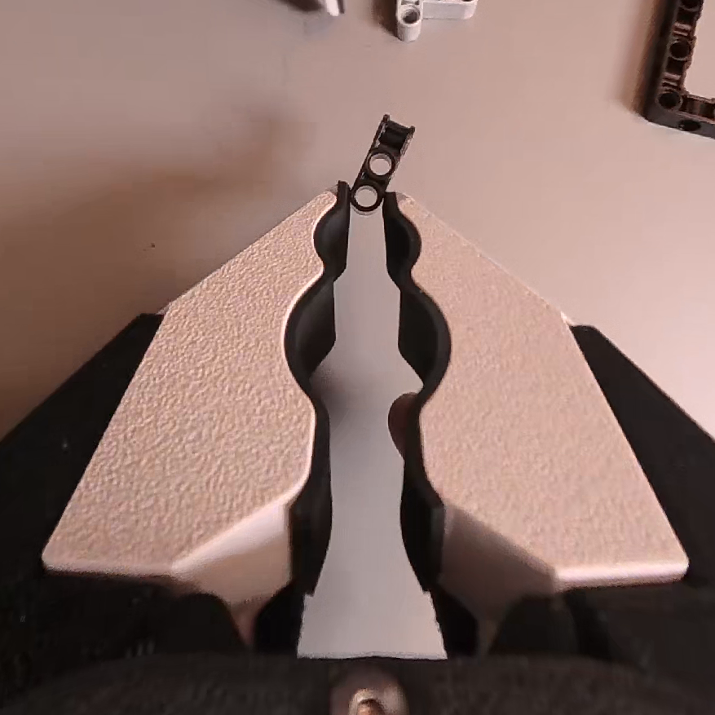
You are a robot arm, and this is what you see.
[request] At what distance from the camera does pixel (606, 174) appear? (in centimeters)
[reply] 17.5 centimeters
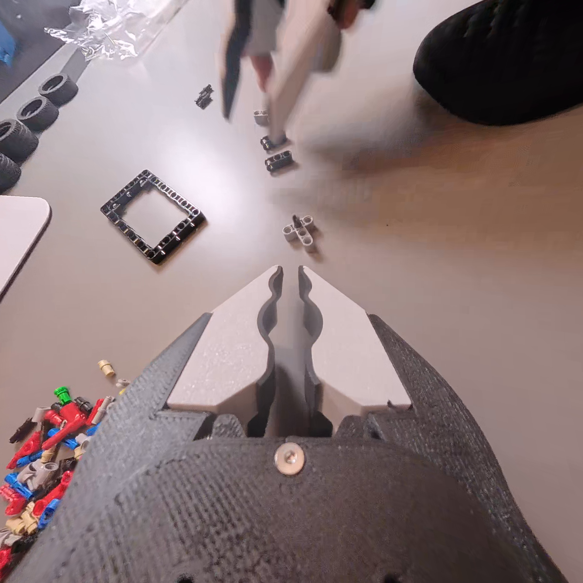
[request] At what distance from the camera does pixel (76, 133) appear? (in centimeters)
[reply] 28.6 centimeters
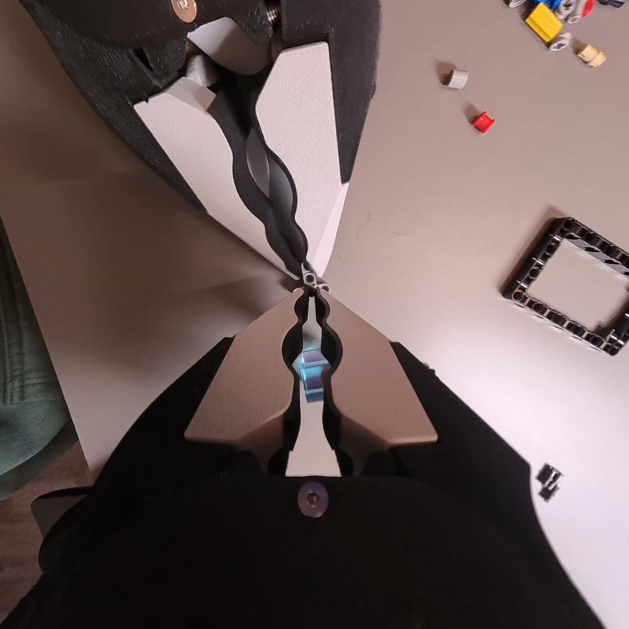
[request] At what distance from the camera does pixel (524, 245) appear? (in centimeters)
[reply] 16.5 centimeters
